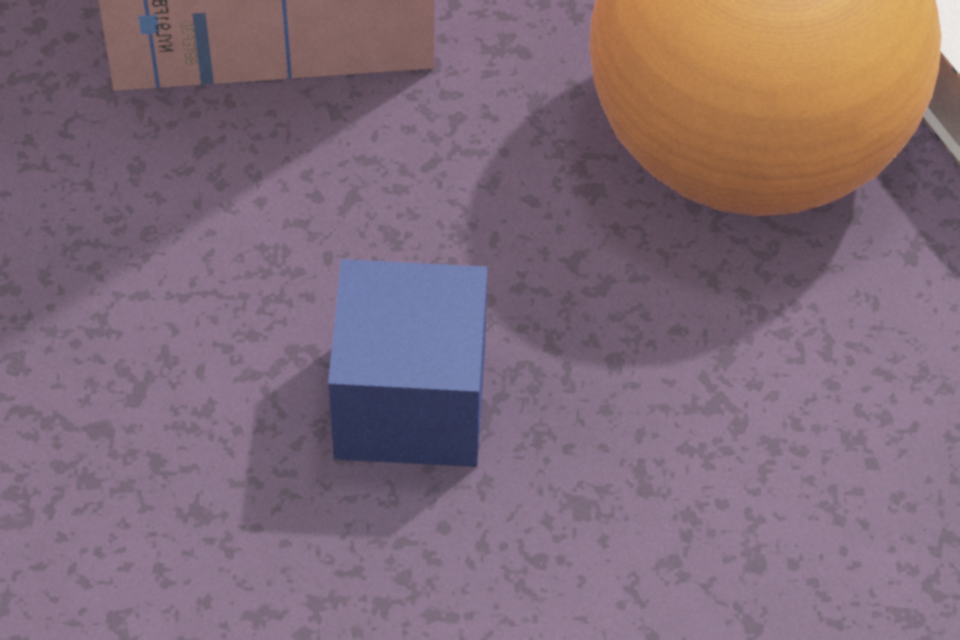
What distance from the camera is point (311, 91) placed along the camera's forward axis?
0.51 meters

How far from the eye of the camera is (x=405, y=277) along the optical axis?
18.05 inches

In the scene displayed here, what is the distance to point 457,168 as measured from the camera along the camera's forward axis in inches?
19.82

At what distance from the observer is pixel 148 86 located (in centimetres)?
51.2

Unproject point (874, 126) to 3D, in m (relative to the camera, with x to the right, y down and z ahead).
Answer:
(0.069, -0.034, 0.463)

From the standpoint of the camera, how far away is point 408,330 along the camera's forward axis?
45.2cm

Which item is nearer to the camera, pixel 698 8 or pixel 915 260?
pixel 698 8

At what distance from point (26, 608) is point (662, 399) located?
119 millimetres

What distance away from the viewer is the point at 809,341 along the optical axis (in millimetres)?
483

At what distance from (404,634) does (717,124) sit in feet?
0.34

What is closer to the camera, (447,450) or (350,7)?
(447,450)

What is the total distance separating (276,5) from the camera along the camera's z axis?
1.625 feet

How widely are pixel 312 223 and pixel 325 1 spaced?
4.2cm

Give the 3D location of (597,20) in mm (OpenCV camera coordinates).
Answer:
(21, -54, 477)

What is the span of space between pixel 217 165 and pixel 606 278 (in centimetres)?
7.8

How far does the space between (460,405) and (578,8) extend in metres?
0.11

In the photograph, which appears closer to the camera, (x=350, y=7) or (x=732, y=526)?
(x=732, y=526)

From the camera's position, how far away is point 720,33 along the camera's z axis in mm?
454

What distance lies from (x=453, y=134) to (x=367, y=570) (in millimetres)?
96

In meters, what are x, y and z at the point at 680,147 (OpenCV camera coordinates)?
(0.035, -0.031, 0.465)

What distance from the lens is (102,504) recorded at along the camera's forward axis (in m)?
0.46
